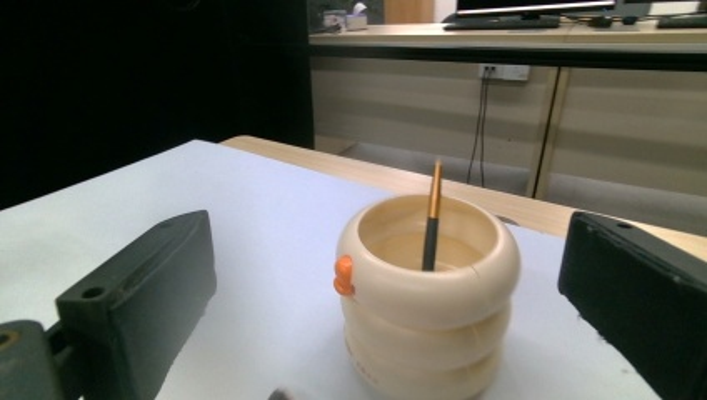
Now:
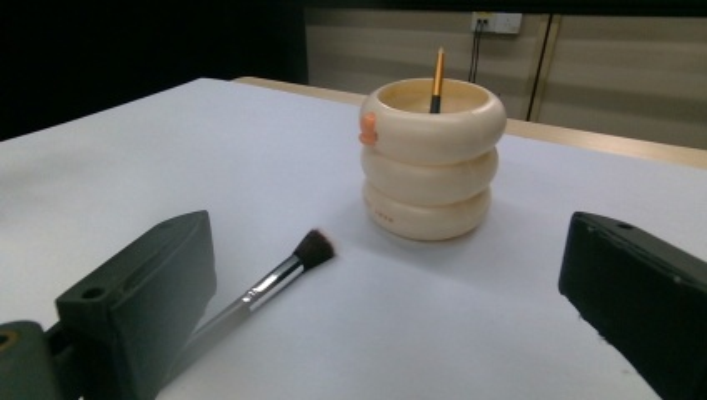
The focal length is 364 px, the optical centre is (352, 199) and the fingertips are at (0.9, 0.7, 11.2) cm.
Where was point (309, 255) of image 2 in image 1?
out of view
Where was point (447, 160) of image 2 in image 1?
[443, 326]
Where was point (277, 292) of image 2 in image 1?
out of view
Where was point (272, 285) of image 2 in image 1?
out of view
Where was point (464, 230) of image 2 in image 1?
[470, 394]
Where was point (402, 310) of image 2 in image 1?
out of view
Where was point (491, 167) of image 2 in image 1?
[501, 324]
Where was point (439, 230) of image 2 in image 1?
[438, 396]
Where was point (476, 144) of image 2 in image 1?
[480, 307]
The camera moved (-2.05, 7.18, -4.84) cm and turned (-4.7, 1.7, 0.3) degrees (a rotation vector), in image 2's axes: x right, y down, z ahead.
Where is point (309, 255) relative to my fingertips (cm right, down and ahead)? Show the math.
Same point in image 1: out of view, so can't triangulate
Depth ≈ 25.2 cm
Right of the camera = (x − centre x) × depth ÷ focal length = (309 − 352) × 25.2 ÷ 364 = -3.0 cm
Down from the camera = (y − centre y) × depth ÷ focal length = (255 − 199) × 25.2 ÷ 364 = 3.9 cm
From the fingertips = (right, down, depth) − fingertips = (-3.0, 3.9, 25.2) − (0.9, 0.7, 11.2) = (-3.9, 3.2, 14.0) cm
Is that point where the fingertips would close? no
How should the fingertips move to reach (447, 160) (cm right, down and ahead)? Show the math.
Same point in image 1: (443, 326)
Lens distortion: small
With the camera's turn undone = (443, 326) rotated by (4.7, -1.7, -0.3) degrees = (430, 292)
Shift in y = 292 − 160 = 132 px
Pixels from centre = 292 − 199 = 93 px
Depth = (focal length × move down − pixels from centre × move ahead) ÷ shift = (364 × 7.18 − 93 × (-4.84)) ÷ 132 = (2613.52 − (-450.12)) ÷ 132 = 3063.64 ÷ 132 = 23.2 cm
Right of the camera = (x − centre x) × depth ÷ focal length = (447 − 352) × 23.2 ÷ 364 = 6.1 cm
Down from the camera = (y − centre y) × depth ÷ focal length = (160 − 199) × 23.2 ÷ 364 = -2.5 cm
From the fingertips = (right, down, depth) − fingertips = (6.1, -2.5, 23.2) − (0.9, 0.7, 11.2) = (5.2, -3.2, 12.0) cm
Is that point where the fingertips would close? no
